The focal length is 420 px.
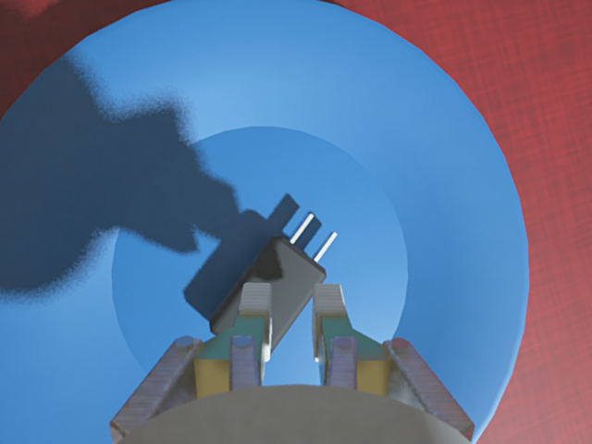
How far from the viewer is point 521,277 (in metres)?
0.18

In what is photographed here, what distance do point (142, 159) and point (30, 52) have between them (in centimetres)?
6.1

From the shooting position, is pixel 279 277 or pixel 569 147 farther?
pixel 569 147

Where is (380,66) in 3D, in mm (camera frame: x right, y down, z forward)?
(35, -65, 176)

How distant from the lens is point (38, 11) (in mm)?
169

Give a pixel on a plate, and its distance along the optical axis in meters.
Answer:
(229, 167), 0.179 meters

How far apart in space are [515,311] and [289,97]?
0.443 feet

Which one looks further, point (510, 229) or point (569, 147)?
point (569, 147)

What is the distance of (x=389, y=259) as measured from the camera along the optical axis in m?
0.19

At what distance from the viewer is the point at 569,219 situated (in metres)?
0.21

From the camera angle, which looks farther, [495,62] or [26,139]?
[495,62]

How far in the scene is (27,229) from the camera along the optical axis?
154 mm

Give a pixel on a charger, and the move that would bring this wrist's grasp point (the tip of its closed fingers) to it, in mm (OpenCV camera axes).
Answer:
[284,279], offset (-3, -7, 21)

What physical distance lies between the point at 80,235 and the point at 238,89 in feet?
0.28

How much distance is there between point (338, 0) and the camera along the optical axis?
0.630ft

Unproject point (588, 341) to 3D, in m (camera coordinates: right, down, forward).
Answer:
(0.151, 0.062, 0.217)

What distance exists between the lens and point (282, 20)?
167 millimetres

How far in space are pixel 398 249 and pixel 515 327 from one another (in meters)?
0.06

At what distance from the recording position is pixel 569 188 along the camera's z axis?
215 mm
